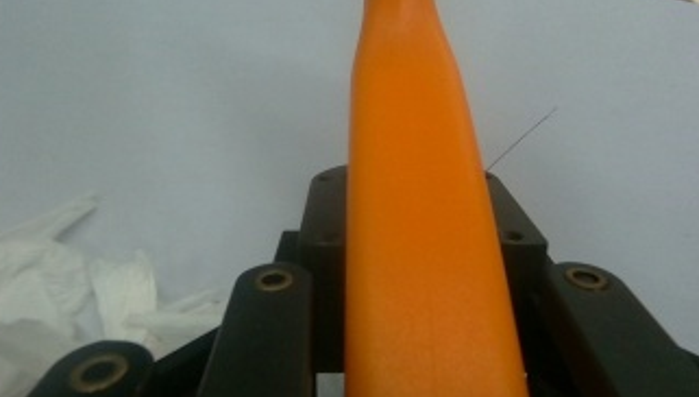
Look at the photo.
Which lies at a shorter distance from the camera: the point at (347, 210) or the point at (554, 73)? Use a full sentence.

Of the point at (347, 210) and the point at (554, 73), the shallower in depth is the point at (347, 210).

What's the range from the camera to the handle seen at (417, 203)? Use a full sentence.

The handle seen at (417, 203) appears at a camera distance of 79 mm.

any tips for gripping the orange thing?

Close the jaws evenly on its two long sides and keep a firm grip, since the smooth surface could slip.

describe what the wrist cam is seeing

A smooth orange object, narrower toward the top, sits between black gripper fingers over a plain pale surface, with crumpled white material at the left.

